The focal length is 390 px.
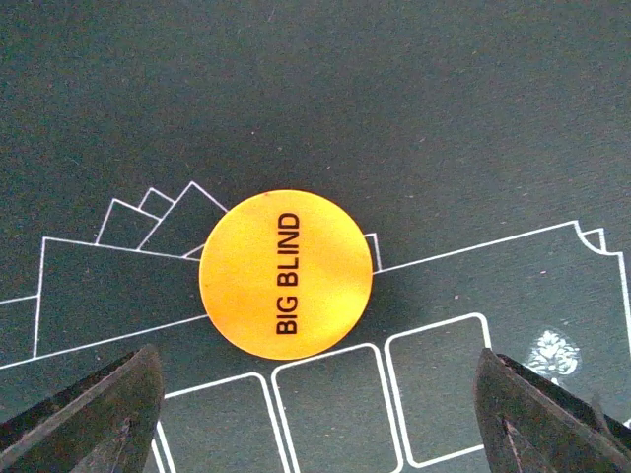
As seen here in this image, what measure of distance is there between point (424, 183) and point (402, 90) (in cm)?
2.8

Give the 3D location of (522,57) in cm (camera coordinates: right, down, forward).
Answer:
(6.1, -5.4, 11.4)

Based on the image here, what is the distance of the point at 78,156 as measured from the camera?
0.335 feet

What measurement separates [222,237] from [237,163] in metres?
0.021

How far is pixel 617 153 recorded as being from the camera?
121mm

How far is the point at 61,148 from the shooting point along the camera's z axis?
10.1cm

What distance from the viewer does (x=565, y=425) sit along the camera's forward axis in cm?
6.1

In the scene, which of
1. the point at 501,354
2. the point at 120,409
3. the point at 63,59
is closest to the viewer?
the point at 120,409

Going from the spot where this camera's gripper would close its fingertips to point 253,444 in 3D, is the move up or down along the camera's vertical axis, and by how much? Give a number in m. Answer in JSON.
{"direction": "down", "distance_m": 0.029}

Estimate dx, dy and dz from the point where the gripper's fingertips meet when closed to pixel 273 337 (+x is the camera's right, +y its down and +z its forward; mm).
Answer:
(-13, -5, 14)

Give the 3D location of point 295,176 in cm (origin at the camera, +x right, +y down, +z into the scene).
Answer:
(-0.6, -1.8, 11.0)

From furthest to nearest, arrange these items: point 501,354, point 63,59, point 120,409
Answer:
point 501,354, point 63,59, point 120,409

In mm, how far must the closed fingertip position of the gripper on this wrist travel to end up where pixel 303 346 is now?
17

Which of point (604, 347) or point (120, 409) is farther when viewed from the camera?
point (604, 347)

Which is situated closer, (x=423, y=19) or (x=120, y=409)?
(x=120, y=409)

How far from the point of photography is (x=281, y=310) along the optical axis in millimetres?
109

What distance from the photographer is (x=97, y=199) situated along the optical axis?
0.104 m

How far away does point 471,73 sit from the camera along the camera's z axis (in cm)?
11.3

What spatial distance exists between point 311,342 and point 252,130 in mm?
62

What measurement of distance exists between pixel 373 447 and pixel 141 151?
11.2 cm

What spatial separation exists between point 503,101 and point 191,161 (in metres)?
0.093

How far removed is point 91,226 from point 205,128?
4.1 centimetres

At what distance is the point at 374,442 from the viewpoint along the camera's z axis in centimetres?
12.1

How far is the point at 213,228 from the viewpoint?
0.356 ft

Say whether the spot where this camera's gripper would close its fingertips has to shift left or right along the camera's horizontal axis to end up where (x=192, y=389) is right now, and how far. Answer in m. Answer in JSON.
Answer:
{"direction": "left", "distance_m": 0.037}

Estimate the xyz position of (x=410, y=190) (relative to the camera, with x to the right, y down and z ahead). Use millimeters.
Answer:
(28, -14, 114)

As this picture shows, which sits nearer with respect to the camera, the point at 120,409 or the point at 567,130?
the point at 120,409
